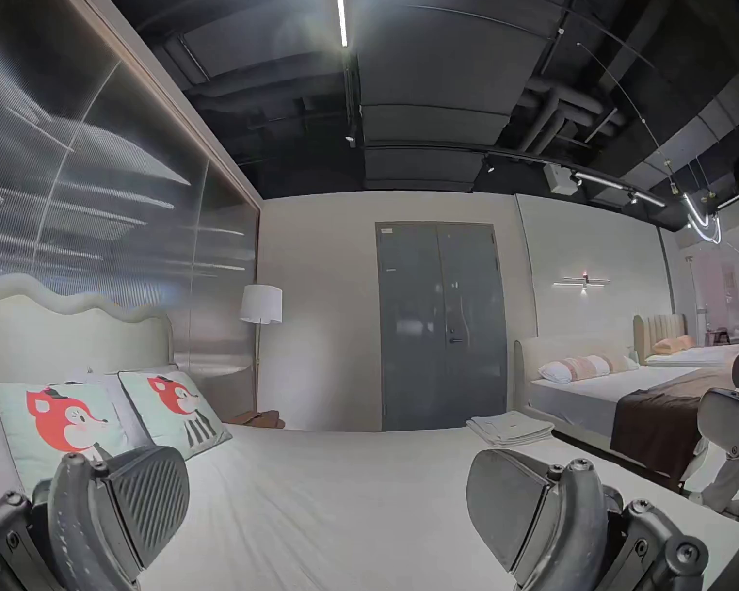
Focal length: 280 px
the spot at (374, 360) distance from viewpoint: 111.3 in
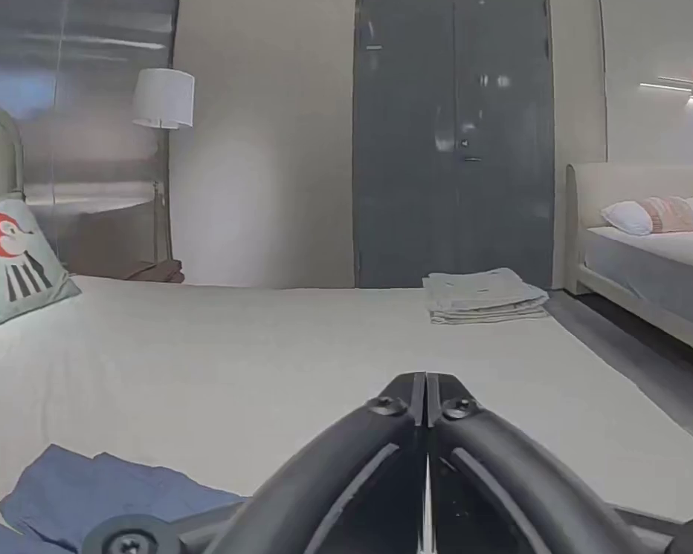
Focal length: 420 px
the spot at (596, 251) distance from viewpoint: 93.2 in
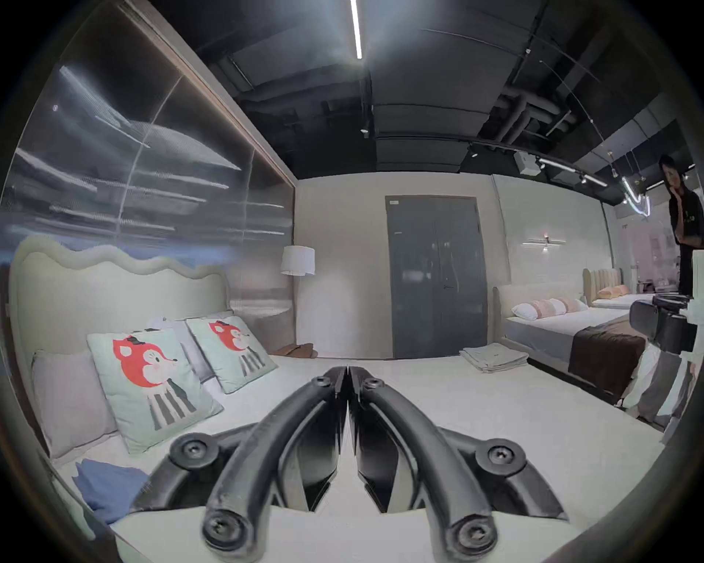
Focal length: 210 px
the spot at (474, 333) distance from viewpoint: 103.5 in
